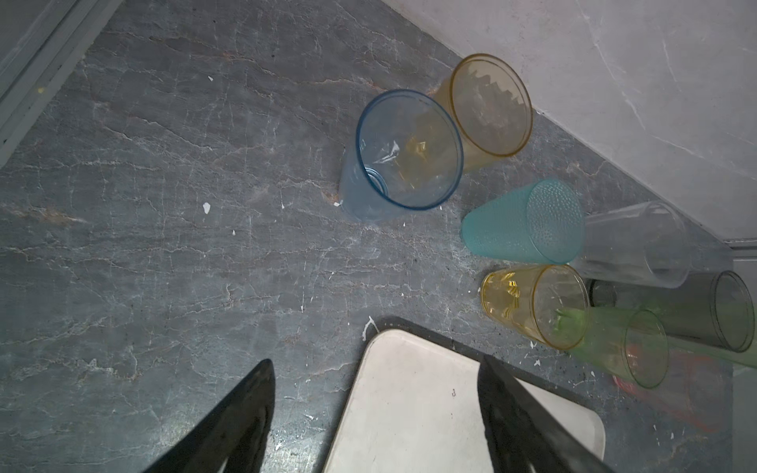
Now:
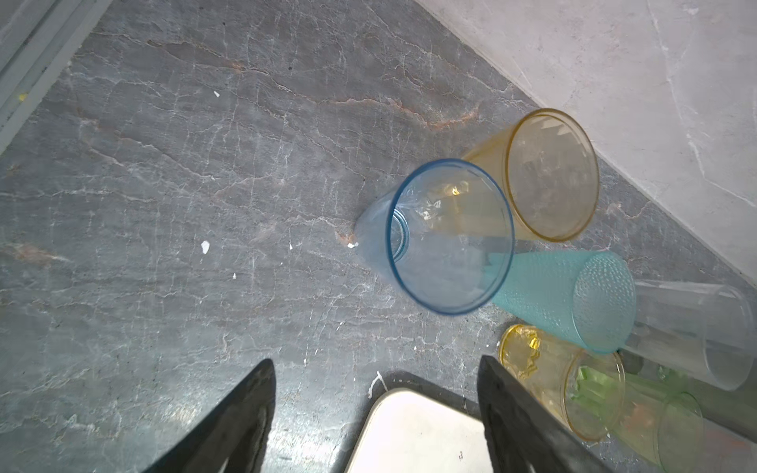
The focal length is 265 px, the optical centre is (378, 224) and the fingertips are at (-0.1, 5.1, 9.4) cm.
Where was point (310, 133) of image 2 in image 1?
[294, 109]
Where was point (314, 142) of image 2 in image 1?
[297, 117]
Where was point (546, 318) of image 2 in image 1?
[509, 242]
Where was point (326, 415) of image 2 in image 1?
[325, 357]
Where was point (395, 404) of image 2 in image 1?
[388, 345]
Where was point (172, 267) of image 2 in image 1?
[178, 226]
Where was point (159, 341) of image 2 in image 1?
[169, 292]
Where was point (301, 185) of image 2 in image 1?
[289, 152]
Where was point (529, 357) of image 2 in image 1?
[509, 302]
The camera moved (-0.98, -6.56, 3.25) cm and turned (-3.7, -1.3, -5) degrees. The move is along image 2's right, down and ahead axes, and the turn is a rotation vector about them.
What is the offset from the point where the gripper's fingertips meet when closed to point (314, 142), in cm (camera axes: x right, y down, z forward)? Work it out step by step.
In image 1: (297, 117)
Lens distortion: small
Without the rotation = (297, 117) rotated by (3.7, 1.3, 5) degrees = (312, 91)
Disparity in y = 91 - 142 = -51 px
Pixels from centre = 91 - 224 = -133 px
Depth = (focal length × move down - pixels from centre × move ahead) / disparity = (265 × (-6.56) - (-133) × 3.25) / (-51) = (-1738.4 - (-432.25)) / (-51) = -1306.15 / (-51) = 25.6 cm
Right of the camera ≈ -6.2 cm
Down from the camera ≈ -7.4 cm
Offset = (right, down, depth) - fingertips = (-6.2, -7.4, 25.6) - (-0.1, 5.1, 9.4) = (-6.1, -12.5, 16.2) cm
If I closed now, would that point be between the fingertips? no
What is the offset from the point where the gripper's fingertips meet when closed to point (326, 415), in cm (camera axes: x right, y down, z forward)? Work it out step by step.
In image 1: (325, 357)
Lens distortion: small
Without the rotation = (325, 357) rotated by (3.7, 1.3, 5) degrees = (322, 331)
Disparity in y = 331 - 415 = -84 px
Pixels from centre = 331 - 224 = 107 px
Depth = (focal length × move down - pixels from centre × move ahead) / disparity = (265 × (-6.56) - 107 × 3.25) / (-84) = (-1738.4 - 347.75) / (-84) = -2086.15 / (-84) = 24.8 cm
Right of the camera ≈ -4.9 cm
Down from the camera ≈ 16.7 cm
Offset = (right, down, depth) - fingertips = (-4.9, 16.7, 24.8) - (-0.1, 5.1, 9.4) = (-4.8, 11.6, 15.4) cm
If I closed now, would that point be between the fingertips? no
